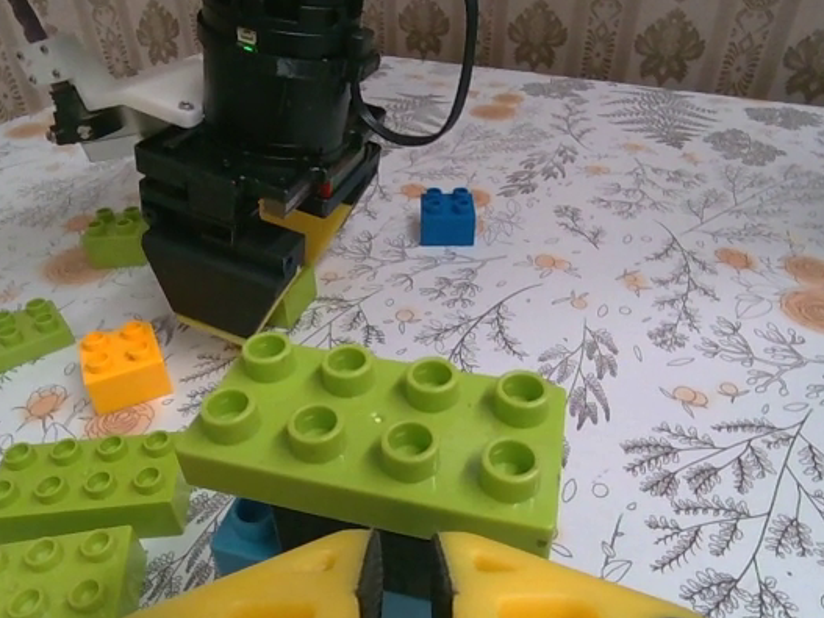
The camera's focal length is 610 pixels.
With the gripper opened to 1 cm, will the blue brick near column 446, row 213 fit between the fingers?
No
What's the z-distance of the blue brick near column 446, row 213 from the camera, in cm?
35 cm
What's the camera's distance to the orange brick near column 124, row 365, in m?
0.25 m
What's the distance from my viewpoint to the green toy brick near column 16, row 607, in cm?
17 cm
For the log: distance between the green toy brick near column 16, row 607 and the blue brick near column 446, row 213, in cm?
27 cm
